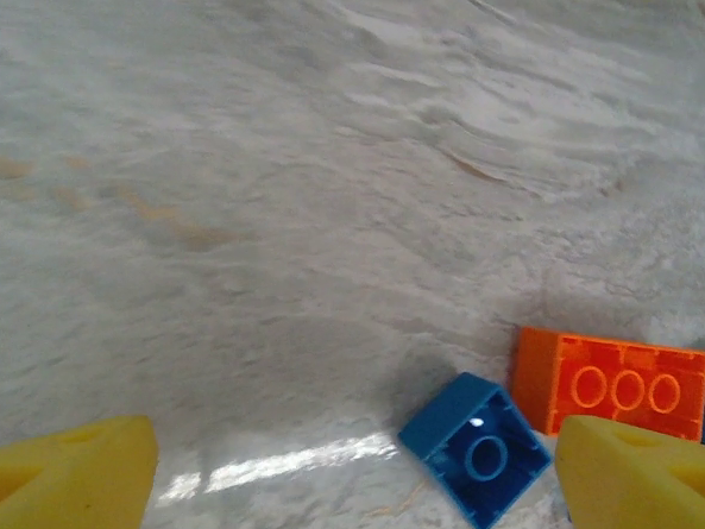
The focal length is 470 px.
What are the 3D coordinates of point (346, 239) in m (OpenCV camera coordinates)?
(-0.002, -0.008, 0.145)

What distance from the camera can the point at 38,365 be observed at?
12.0 centimetres

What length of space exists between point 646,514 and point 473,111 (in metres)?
0.128

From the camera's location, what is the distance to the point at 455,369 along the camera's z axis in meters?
0.156

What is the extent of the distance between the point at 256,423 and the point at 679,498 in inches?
4.17

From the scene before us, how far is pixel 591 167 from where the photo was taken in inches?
6.84

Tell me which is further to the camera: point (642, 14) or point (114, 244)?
point (642, 14)

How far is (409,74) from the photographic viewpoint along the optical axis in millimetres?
152

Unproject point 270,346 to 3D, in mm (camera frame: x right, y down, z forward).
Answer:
(-24, 24, 138)

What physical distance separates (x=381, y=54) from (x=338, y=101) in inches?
0.87

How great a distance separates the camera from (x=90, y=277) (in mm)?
124

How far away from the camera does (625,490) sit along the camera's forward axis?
0.232 ft

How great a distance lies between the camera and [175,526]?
0.426 ft

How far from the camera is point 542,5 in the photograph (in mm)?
168

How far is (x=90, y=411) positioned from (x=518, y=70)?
0.569 ft

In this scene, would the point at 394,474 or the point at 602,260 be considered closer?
the point at 394,474

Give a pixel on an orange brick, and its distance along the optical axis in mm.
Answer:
[611,383], 150 mm

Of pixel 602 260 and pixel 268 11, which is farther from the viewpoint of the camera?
pixel 602 260

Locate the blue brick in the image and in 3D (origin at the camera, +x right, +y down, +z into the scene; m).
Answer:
(476, 451), at (0.039, 0.059, 0.147)
